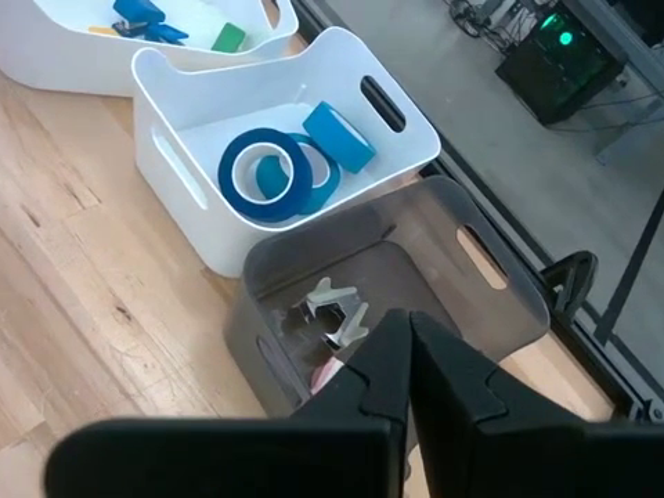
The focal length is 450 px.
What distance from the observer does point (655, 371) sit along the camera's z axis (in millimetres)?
1894

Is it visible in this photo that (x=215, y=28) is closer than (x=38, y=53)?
No

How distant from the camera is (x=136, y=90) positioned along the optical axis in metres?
0.263

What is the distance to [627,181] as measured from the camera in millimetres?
2703

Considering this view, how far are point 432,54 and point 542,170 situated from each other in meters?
0.870

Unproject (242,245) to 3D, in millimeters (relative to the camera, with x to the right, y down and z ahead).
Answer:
(-50, -2, 262)

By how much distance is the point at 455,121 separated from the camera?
2.179 metres

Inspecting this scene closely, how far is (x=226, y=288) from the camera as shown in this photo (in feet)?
1.013

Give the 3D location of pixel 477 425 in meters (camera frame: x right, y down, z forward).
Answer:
(0.019, 0.023, 0.056)

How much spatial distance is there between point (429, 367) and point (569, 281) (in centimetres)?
42.4

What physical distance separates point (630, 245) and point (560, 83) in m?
0.978

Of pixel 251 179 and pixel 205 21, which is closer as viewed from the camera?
pixel 251 179

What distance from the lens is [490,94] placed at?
2.483 meters

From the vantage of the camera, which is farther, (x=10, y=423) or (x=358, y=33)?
(x=358, y=33)

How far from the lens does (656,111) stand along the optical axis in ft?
8.338

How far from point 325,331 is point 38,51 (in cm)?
25.1

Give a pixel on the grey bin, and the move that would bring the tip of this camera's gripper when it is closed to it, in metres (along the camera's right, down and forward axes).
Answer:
[477, 299], offset (0.099, 0.021, 0.247)

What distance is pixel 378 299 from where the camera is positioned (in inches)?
13.97
